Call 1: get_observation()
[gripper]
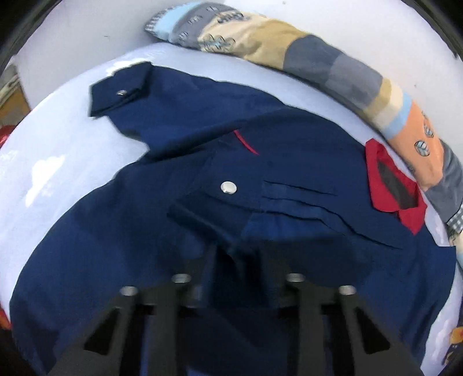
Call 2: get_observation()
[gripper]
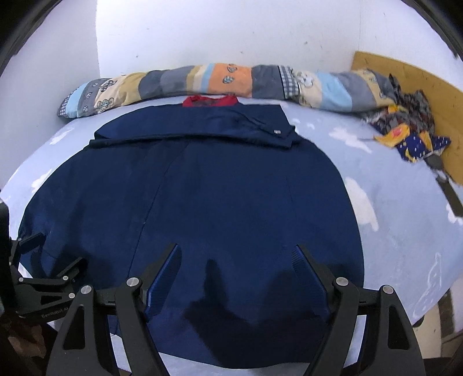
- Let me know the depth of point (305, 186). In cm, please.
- I'd estimate 21.7 cm.
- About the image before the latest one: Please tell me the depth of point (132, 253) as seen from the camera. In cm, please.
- It's about 11.5 cm away.
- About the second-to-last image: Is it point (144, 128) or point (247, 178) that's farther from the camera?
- It would be point (144, 128).
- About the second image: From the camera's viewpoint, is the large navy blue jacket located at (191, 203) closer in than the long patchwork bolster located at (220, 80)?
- yep
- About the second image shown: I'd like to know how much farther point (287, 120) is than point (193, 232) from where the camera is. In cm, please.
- Roughly 26.0 cm farther from the camera.
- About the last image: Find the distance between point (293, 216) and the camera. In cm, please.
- Roughly 18.7 cm.
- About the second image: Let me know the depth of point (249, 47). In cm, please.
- Depth: 81.5 cm.
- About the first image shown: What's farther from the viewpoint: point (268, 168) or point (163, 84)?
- It would be point (163, 84).
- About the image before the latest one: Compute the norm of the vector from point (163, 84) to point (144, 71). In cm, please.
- Straight line: 6.2 cm.
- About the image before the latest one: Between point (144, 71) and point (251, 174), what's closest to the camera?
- The nearer one is point (251, 174).
